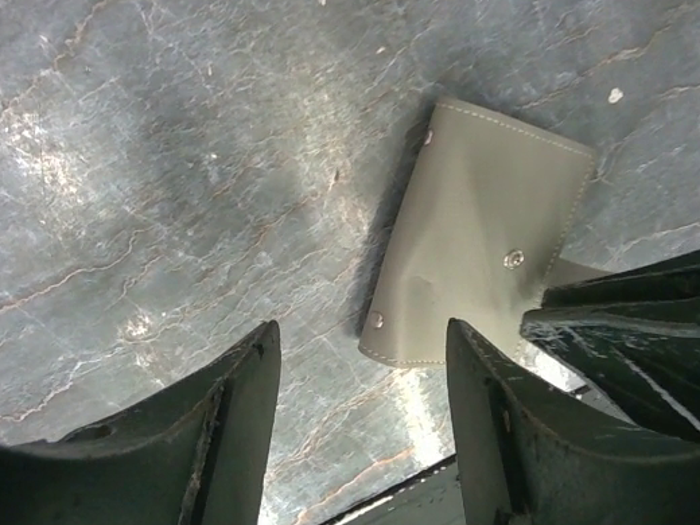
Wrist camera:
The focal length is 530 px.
Input: Judging from the image, how far is point (641,7) from the card holder at (475,232) in centimeters? No need to be exact. Answer in JSON.
Output: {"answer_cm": 12}
Input: Give the depth of the card holder at (475,232) relative to the camera. [centimeters] No need to be exact. Answer in JSON.
Output: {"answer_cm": 21}
Input: How do point (98,233) and point (322,382) compare, which is closer to the camera? Answer in JSON.
Output: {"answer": "point (98,233)"}
Input: Is point (212,119) further away from the camera than point (641,7)? Answer in JSON.
Output: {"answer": false}
Input: I'd like the distance from the camera to point (12,55). [centimeters] No need to be exact. Answer in JSON.
Output: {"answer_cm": 16}
Input: how far away is point (6,419) from the camera in this shot
[centimeters] No need to be exact. Answer in JSON.
Output: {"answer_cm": 19}
Input: Checking: how far is point (559,10) from my camera right now in centimeters? No need to be exact. Answer in JSON.
Output: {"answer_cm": 21}
